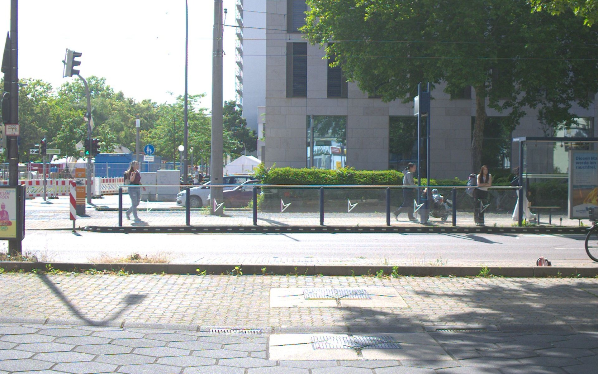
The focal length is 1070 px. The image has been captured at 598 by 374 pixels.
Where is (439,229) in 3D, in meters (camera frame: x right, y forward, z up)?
(3.77, 28.23, -1.21)

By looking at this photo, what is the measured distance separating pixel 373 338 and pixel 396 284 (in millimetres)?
3576

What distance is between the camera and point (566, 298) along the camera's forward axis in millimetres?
12860

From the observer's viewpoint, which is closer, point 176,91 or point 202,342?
point 202,342

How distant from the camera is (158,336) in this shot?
33.7 ft

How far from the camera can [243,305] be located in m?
12.2

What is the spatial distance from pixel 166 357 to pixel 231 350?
82 cm

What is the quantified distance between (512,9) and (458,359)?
39898 mm

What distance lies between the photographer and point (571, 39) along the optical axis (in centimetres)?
5376

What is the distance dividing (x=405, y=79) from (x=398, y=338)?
43.0 m

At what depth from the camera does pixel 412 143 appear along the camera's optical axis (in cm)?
6274

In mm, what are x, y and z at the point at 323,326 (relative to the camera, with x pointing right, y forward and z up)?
(277, 10981, -1467)

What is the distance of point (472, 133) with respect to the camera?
213 feet

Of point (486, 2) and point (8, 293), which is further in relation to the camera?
point (486, 2)

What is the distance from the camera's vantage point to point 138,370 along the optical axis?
8450 mm

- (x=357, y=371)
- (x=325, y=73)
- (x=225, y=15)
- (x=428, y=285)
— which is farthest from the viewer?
(x=325, y=73)

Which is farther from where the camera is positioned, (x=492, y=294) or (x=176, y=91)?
(x=176, y=91)

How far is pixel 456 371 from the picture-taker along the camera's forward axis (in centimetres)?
853

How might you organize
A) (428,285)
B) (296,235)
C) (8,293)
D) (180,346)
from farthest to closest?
1. (296,235)
2. (428,285)
3. (8,293)
4. (180,346)

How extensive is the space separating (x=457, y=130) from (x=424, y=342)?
55.8 metres

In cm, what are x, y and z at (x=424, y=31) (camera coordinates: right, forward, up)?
(591, 4955, 700)

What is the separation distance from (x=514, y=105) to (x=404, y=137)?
32.2ft

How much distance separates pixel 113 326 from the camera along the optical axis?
10.6 meters
